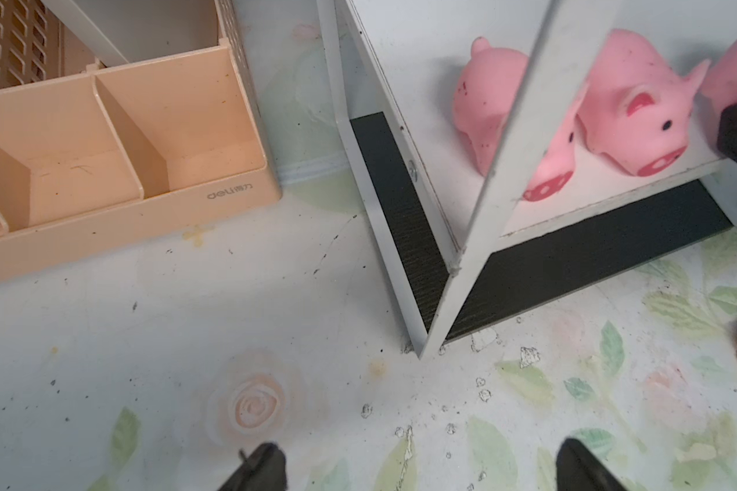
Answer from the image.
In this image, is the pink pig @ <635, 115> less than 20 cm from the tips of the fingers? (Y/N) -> Y
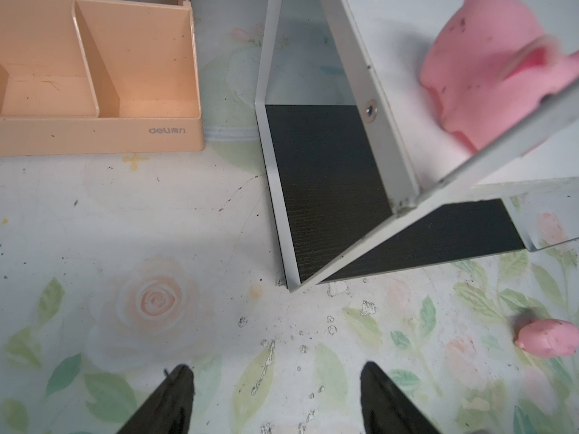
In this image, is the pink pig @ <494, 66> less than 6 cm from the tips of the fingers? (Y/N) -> N
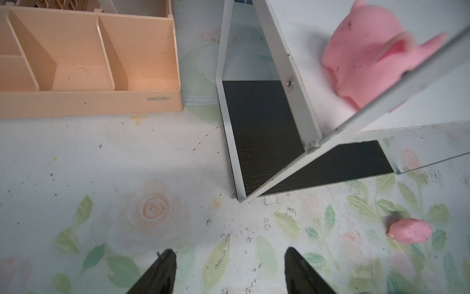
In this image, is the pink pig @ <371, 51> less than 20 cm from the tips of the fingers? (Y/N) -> Y
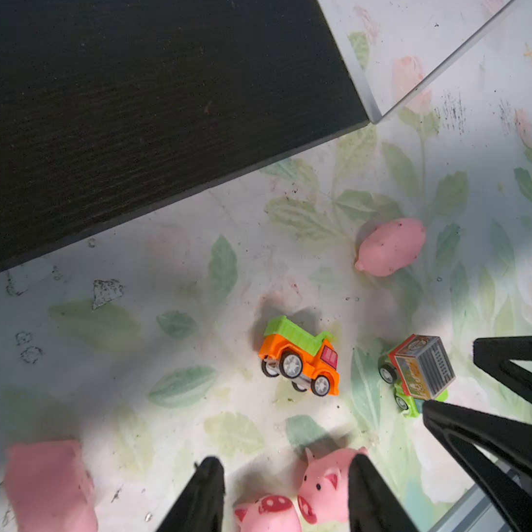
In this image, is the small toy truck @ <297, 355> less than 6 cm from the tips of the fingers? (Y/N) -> N
